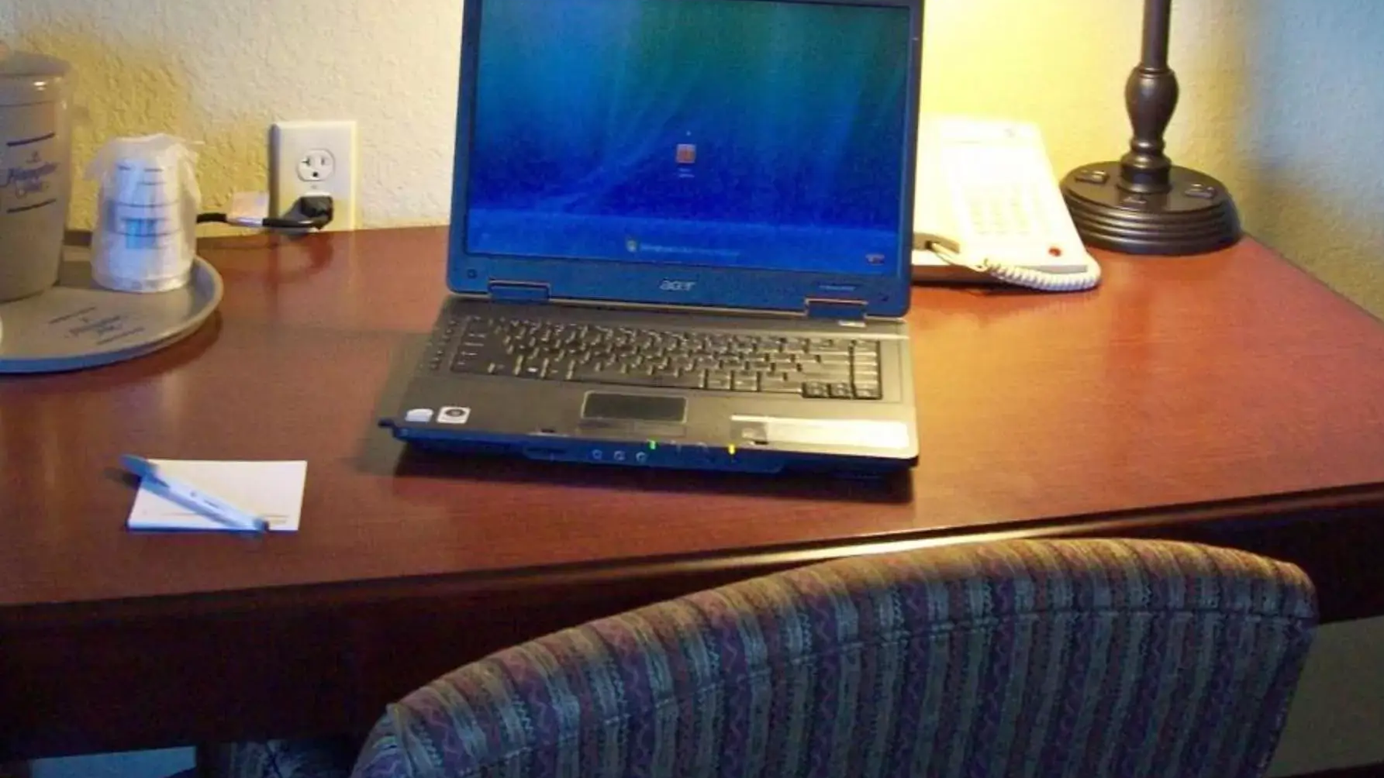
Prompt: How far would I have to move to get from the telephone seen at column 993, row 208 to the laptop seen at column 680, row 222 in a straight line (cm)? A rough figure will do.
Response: 30 cm

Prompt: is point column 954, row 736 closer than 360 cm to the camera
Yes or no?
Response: yes

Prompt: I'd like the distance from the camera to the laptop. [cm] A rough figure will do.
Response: 289 cm

